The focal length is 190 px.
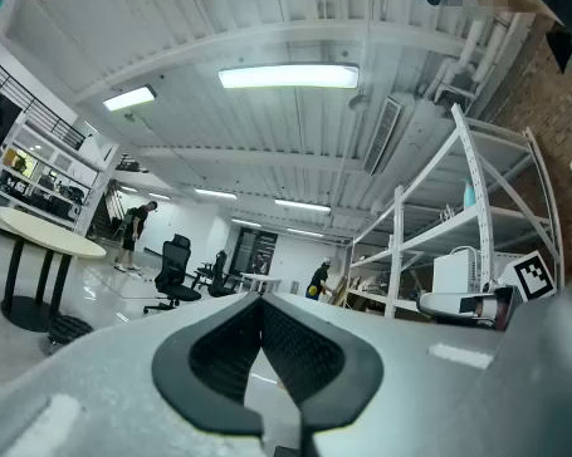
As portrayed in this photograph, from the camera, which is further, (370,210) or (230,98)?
(370,210)

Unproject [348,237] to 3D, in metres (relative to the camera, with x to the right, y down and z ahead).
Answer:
(1.870, 0.301, 5.671)

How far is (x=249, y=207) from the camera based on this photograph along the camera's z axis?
521.0cm

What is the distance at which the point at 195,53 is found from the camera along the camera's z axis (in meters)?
1.183

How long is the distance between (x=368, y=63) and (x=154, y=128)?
357.4 cm

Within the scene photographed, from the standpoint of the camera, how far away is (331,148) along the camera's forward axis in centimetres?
262.0

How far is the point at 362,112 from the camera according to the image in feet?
6.103

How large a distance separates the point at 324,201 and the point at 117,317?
14.283 feet

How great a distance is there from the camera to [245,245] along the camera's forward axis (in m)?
5.495

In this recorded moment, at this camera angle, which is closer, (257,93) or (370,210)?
(257,93)

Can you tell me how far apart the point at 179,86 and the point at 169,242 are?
215.4 cm

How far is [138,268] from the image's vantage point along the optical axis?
368.8 cm

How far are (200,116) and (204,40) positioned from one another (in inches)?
51.43

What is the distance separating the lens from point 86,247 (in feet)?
3.299

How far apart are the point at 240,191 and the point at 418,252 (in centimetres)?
430.2

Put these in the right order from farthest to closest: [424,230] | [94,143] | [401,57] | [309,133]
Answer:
[94,143] > [309,133] > [424,230] > [401,57]

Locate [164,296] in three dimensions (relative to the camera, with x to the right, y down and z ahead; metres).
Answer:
(-2.038, 1.252, 2.826)

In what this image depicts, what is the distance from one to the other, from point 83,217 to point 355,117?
16.447ft

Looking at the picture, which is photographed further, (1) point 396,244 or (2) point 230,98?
(2) point 230,98

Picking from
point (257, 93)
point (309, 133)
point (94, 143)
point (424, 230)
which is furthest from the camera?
point (94, 143)

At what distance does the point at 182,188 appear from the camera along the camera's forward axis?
464.8cm

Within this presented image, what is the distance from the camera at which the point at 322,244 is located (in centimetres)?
578.7

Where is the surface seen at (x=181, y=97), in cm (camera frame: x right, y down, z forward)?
(-138.5, -176.9, 194.5)
